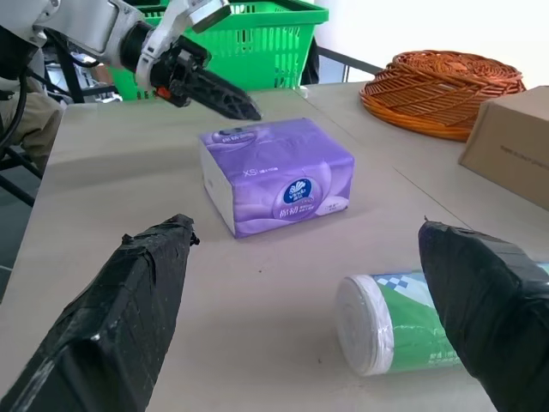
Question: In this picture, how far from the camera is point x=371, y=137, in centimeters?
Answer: about 45.8 centimeters

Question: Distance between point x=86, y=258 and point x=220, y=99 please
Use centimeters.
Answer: about 18.1 centimeters

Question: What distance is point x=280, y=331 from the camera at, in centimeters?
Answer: about 21.4 centimeters

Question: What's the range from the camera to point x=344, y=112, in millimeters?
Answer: about 535 millimeters

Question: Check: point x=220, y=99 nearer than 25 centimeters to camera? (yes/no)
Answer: no

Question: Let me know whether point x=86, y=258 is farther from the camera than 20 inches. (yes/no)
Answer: no

